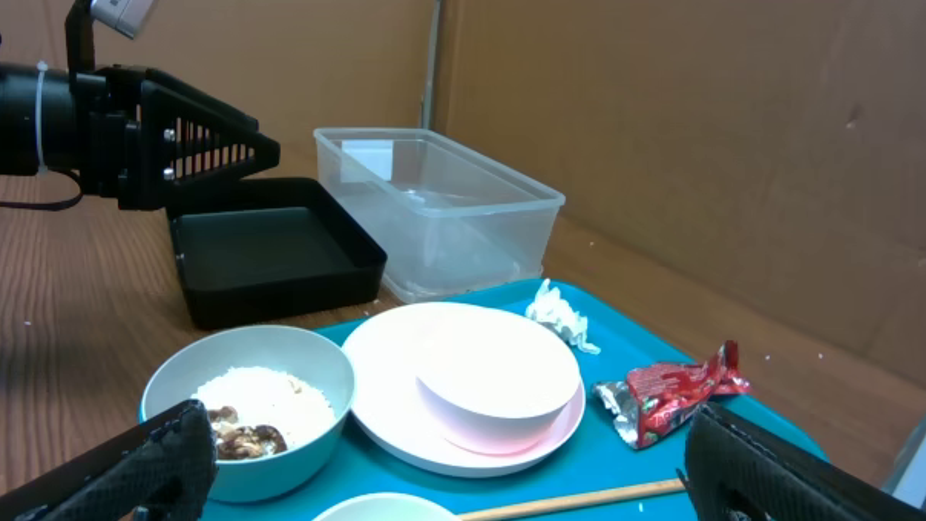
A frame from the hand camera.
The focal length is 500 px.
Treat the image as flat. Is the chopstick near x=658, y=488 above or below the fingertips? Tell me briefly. The chopstick near x=658, y=488 appears below the fingertips in the image.
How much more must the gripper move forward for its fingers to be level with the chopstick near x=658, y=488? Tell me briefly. Close to 0.154 metres.
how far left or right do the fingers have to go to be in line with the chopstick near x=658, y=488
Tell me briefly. 0.135 metres to the right, roughly.
